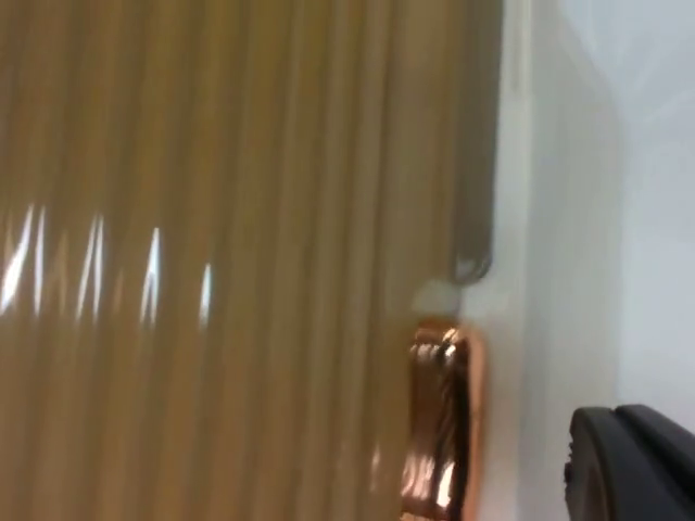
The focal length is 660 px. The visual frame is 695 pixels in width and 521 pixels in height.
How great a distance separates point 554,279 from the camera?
10.73 inches

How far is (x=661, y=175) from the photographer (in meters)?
0.25

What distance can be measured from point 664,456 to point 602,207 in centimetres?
18.3

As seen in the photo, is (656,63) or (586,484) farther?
(656,63)

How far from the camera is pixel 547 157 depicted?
281 millimetres

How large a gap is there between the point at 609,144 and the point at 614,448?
194 mm

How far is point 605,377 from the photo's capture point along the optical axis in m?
0.26

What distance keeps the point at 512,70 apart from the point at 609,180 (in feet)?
0.22

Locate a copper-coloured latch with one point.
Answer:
(442, 423)

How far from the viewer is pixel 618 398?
0.822 ft

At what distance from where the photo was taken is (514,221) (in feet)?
0.86

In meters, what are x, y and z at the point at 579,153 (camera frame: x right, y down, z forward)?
(0.093, -0.049, 0.274)

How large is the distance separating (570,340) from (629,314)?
2.5 centimetres

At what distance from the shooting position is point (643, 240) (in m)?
0.25

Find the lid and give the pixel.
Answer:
(217, 216)

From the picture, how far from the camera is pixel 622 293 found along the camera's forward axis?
255 mm

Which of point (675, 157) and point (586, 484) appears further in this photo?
point (675, 157)

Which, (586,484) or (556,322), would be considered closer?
(586,484)

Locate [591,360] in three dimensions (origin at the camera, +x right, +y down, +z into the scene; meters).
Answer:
(0.093, 0.034, 0.259)
